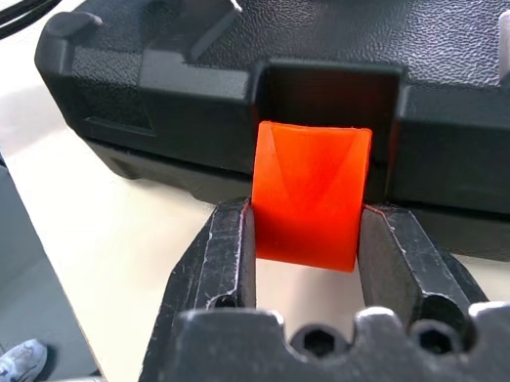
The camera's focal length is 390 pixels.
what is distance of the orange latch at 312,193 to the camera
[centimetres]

10 cm

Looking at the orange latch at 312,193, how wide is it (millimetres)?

30 mm

